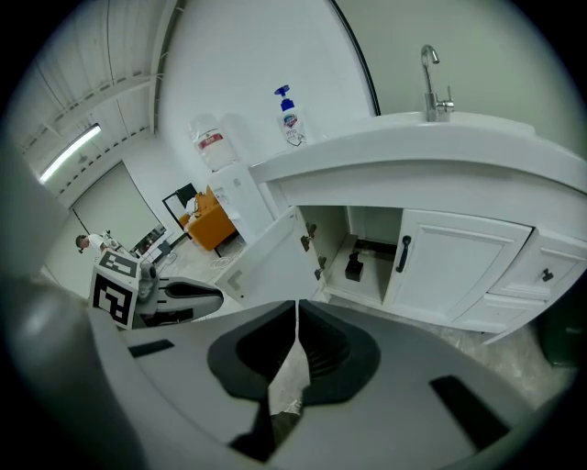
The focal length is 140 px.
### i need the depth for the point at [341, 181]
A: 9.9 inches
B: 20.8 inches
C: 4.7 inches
A

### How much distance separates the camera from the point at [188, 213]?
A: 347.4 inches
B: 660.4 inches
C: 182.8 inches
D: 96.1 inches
D

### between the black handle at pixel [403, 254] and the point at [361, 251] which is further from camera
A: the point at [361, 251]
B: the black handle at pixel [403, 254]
A

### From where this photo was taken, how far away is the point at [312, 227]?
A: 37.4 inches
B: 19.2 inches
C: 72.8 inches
B

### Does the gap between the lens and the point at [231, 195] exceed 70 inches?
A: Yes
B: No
B

